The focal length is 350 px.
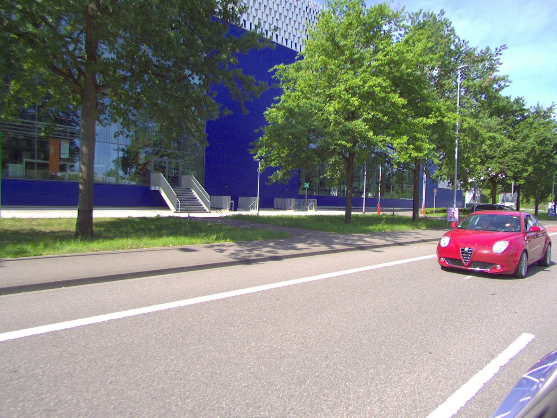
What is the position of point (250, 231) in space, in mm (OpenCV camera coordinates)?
(-1171, 884, 14020)

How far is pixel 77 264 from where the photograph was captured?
698 centimetres

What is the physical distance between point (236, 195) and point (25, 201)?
17.2 m

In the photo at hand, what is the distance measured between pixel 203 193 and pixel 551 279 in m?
22.4

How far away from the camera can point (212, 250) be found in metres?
9.34

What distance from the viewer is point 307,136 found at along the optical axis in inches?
735

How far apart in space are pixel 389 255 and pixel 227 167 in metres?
23.9

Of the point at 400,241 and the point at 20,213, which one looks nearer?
the point at 400,241

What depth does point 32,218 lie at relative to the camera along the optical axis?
15.9m

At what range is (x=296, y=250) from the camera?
1037cm

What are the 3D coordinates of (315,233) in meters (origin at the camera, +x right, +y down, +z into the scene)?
(1.60, 1.00, 15.08)

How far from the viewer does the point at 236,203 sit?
3344 centimetres

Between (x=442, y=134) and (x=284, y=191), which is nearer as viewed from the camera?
(x=442, y=134)

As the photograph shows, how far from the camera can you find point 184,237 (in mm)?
11231

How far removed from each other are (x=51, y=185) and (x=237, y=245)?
1887 cm

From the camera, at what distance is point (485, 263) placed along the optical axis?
780cm

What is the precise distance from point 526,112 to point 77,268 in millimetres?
47132

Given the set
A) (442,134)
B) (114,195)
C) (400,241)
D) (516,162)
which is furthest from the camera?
(516,162)

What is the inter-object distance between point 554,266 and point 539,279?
227 centimetres

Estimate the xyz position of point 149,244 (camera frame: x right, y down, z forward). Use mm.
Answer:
(-3724, 972, 9722)

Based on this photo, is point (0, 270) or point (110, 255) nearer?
point (0, 270)

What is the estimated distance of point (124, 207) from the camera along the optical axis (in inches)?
1028

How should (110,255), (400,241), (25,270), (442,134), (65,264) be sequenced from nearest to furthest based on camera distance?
(25,270) < (65,264) < (110,255) < (400,241) < (442,134)
